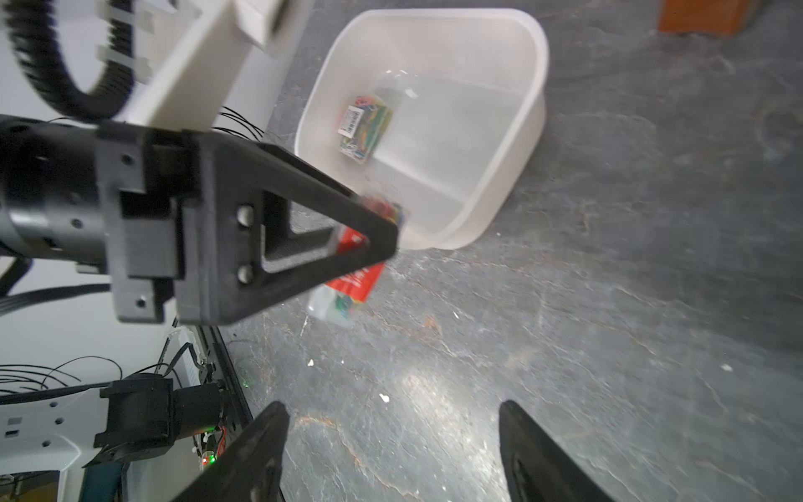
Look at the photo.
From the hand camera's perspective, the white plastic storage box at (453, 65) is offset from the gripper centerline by 114 millimetres up.
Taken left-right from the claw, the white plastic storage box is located 53 millimetres to the right.
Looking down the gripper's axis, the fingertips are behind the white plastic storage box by 242 millimetres.
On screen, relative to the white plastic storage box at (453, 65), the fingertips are lower.
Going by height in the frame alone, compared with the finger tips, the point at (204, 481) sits lower.
